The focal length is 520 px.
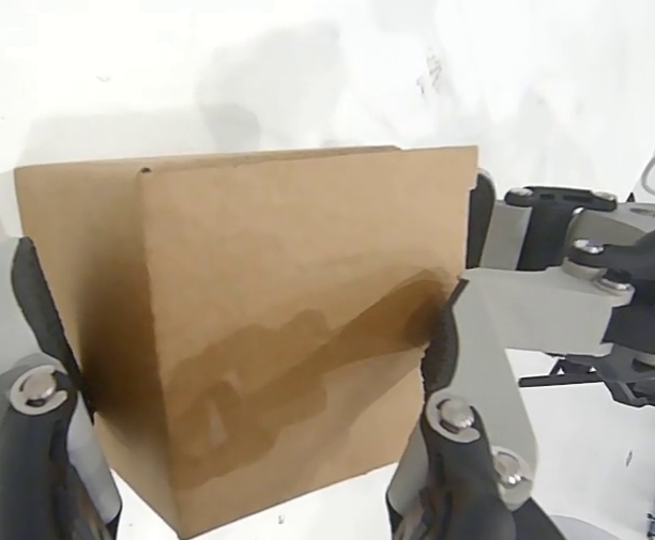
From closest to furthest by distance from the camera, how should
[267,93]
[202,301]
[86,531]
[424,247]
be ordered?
[86,531] → [202,301] → [424,247] → [267,93]

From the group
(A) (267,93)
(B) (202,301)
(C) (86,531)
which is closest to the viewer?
(C) (86,531)

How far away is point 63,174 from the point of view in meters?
0.110

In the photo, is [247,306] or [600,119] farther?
[600,119]

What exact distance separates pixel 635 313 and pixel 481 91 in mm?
216

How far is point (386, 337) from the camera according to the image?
125 mm

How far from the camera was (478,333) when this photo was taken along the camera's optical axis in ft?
0.376

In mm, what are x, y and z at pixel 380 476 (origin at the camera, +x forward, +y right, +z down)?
(321, 33, 127)

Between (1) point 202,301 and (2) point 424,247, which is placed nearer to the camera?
(1) point 202,301

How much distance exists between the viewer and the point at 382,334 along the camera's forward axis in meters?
0.124

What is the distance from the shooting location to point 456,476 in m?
0.081

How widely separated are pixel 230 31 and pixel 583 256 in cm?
14.1

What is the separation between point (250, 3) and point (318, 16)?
3.8 cm

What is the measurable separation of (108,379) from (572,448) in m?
3.650

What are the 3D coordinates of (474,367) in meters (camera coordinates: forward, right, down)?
(0.105, 0.028, 0.019)

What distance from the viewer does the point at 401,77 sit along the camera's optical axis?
0.884 feet

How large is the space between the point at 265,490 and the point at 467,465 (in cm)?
5.1

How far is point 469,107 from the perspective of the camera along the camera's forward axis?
1.056 feet

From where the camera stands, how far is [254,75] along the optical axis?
199mm

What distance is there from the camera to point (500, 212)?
0.197 metres

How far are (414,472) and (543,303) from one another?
7.9 cm

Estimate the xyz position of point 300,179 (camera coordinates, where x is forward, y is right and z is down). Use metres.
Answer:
(0.103, -0.005, -0.018)

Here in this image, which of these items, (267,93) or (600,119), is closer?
(267,93)
